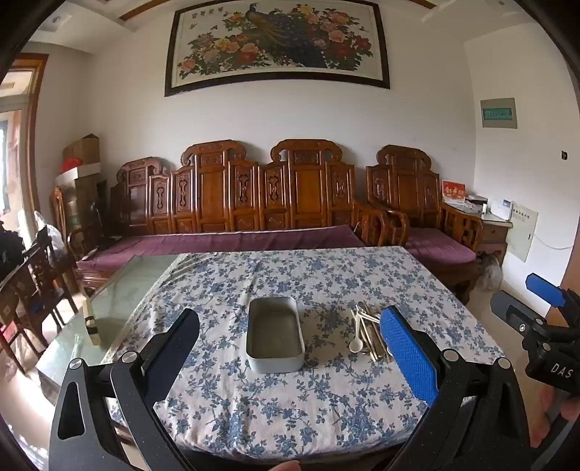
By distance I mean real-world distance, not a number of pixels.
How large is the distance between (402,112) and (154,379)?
2.004m

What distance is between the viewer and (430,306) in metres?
0.578

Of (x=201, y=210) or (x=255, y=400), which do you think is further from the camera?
(x=201, y=210)

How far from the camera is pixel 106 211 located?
4.698 ft

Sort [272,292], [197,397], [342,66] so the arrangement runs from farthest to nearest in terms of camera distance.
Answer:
1. [342,66]
2. [272,292]
3. [197,397]

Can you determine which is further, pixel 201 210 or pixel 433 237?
pixel 201 210

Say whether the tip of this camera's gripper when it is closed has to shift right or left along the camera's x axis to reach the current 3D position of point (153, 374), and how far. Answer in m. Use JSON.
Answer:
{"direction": "left", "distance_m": 0.052}

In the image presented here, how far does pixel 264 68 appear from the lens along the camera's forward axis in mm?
1264

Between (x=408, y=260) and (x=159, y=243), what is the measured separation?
1.520 metres

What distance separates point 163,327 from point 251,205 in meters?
1.165

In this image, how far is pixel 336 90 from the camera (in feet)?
4.455

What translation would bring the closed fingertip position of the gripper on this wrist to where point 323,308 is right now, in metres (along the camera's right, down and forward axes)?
(0.097, 0.144, 0.487)

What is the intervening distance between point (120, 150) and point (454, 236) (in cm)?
287.6

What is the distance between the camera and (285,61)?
1.241m

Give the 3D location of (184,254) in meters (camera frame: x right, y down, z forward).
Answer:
(-0.489, 0.038, 0.954)

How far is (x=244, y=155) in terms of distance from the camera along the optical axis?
150.0 centimetres

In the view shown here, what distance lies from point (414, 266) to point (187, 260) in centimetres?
96.3

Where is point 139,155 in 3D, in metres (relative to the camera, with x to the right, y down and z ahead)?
(-1.281, -0.774, 1.473)

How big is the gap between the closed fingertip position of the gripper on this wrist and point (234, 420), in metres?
0.346

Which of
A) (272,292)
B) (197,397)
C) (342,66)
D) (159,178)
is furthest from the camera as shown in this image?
(159,178)

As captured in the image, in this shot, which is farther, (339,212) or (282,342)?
(339,212)

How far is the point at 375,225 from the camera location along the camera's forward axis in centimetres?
118.6

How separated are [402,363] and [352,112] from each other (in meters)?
1.766

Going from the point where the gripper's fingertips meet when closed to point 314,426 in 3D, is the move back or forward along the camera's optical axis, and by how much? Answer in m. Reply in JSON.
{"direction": "forward", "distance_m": 0.166}

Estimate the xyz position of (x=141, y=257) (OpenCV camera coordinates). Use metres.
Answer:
(-0.738, 0.054, 0.931)

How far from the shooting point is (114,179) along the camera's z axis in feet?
4.971

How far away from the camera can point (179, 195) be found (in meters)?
1.541
